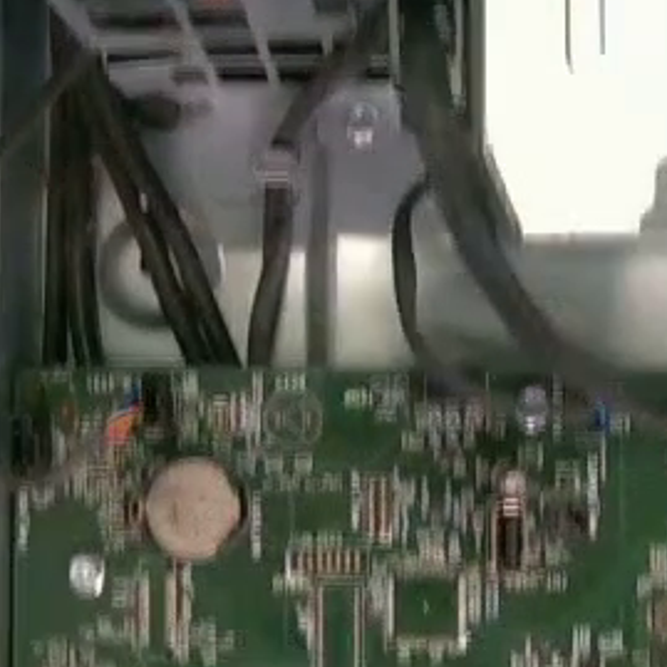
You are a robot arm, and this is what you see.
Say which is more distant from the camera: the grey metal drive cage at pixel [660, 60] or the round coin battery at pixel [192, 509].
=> the round coin battery
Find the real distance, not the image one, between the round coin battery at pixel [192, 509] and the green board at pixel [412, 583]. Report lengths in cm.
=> 4.9 cm
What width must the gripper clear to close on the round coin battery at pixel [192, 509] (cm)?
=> 2.1 cm
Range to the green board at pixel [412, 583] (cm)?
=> 20.8 cm
